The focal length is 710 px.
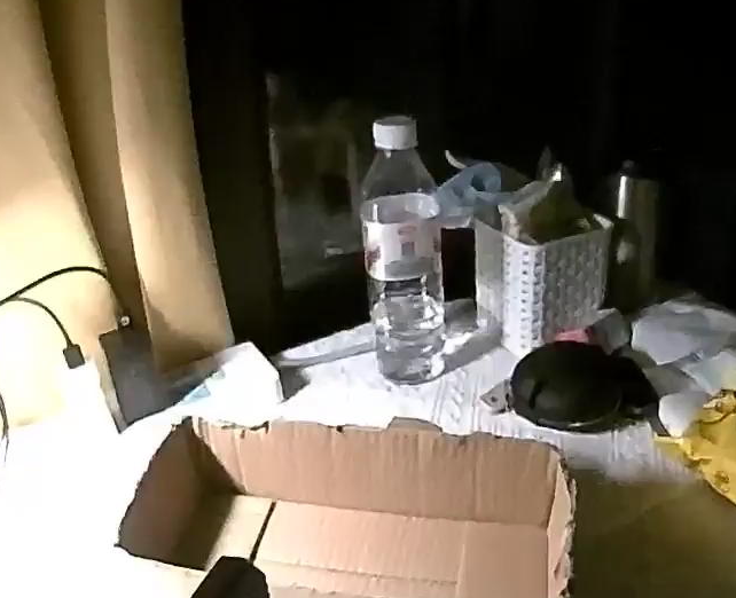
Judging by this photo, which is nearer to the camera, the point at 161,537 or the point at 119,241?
the point at 161,537

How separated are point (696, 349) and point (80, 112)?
1.707ft

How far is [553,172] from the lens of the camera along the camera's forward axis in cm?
59.8

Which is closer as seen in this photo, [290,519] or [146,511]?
[146,511]

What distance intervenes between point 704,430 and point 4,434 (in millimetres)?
561

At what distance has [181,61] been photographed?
18.73 inches

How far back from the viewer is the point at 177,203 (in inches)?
20.62

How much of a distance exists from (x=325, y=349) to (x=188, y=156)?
0.769ft

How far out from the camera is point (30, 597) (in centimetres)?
41.7

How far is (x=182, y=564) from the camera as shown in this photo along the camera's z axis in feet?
1.425

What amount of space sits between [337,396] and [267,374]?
0.063 metres

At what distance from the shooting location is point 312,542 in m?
0.450

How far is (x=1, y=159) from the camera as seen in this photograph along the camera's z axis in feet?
1.460

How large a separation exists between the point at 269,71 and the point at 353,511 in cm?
37.6

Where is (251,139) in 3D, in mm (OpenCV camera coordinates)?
(-108, -143, 622)

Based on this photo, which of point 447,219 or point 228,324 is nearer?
point 228,324

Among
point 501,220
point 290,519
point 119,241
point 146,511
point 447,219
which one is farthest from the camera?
point 447,219

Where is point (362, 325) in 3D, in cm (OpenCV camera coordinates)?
(-0.5, 2.6, 68.8)

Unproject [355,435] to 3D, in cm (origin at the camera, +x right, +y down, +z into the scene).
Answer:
(-0.9, 8.7, 45.0)

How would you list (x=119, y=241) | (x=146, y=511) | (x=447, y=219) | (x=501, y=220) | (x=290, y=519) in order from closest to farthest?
(x=146, y=511) → (x=290, y=519) → (x=119, y=241) → (x=501, y=220) → (x=447, y=219)

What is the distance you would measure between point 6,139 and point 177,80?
12.8cm

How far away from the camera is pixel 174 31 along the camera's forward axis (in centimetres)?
45.6

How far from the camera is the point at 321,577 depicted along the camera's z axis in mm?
423
